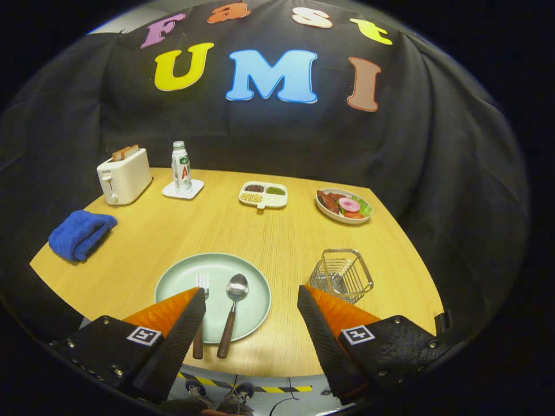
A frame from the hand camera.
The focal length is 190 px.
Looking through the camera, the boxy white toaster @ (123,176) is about 0.456 m away.
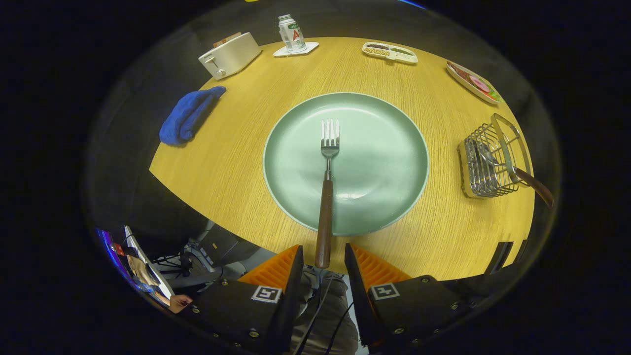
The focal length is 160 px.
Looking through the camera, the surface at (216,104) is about 0.314 m away.
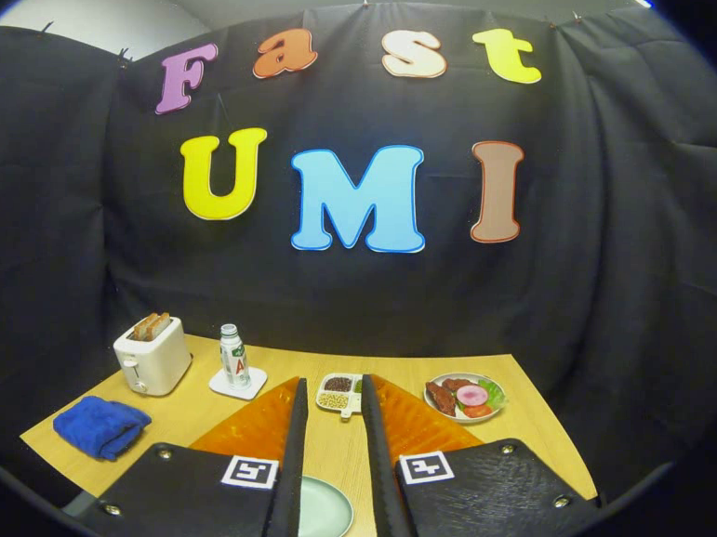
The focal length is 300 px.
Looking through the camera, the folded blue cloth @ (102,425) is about 0.350 m away.
